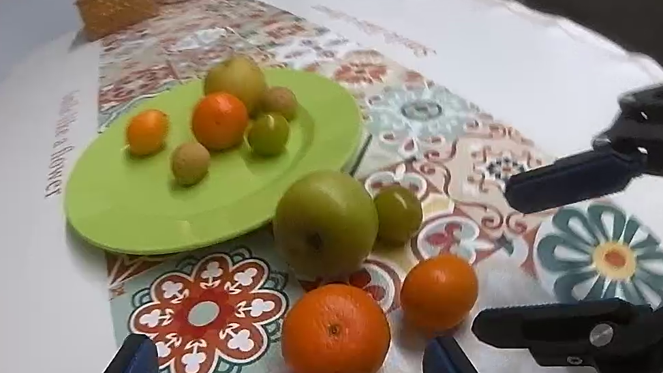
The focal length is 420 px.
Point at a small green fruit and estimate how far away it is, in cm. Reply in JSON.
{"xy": [266, 134], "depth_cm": 26.5}
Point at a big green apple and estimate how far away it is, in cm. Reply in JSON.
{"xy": [327, 220], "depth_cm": 17.6}
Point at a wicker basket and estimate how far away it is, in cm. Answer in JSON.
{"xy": [122, 2], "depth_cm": 70.4}
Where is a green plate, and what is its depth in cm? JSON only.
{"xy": [122, 202], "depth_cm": 26.9}
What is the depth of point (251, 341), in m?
0.186
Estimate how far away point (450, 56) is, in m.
0.368
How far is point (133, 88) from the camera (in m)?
0.451
